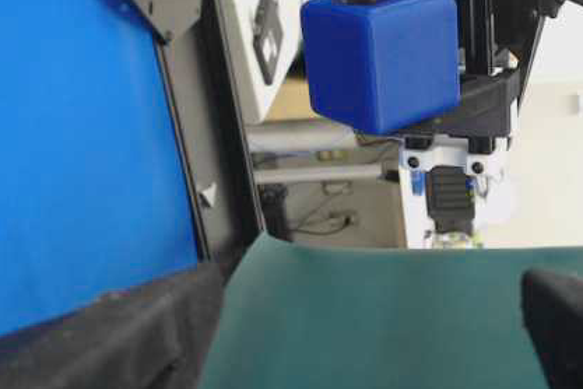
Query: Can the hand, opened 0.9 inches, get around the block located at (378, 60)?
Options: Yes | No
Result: No
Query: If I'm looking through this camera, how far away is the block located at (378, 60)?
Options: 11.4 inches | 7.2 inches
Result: 11.4 inches
